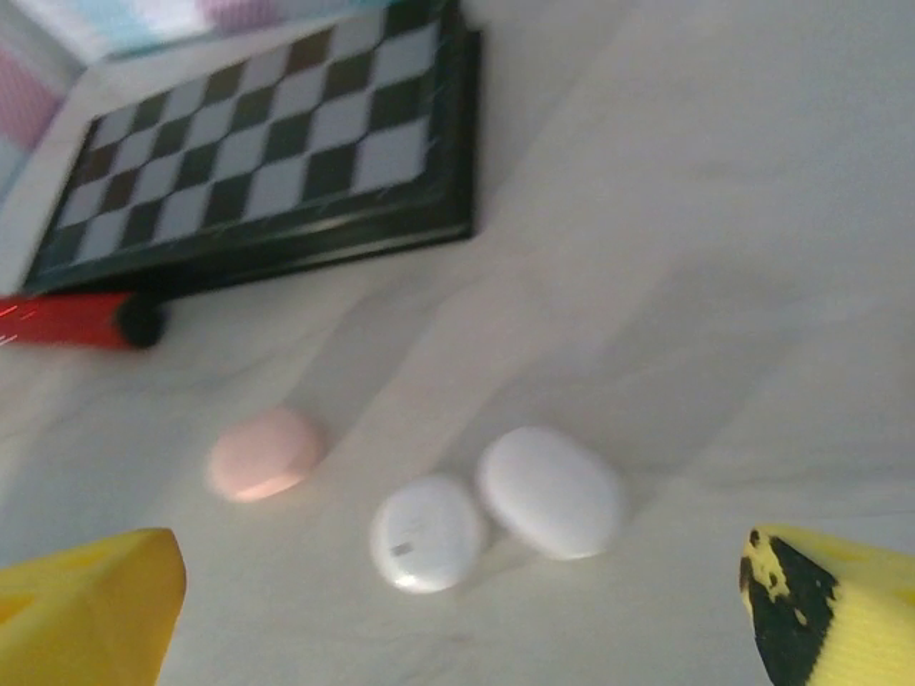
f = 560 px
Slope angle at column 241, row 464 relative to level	7 degrees
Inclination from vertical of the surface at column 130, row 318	1 degree
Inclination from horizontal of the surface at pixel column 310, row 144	1 degree
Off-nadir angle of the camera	34 degrees
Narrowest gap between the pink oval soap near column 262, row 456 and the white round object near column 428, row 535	5.1 centimetres
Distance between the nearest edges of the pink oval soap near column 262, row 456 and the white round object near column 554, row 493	9.8 centimetres
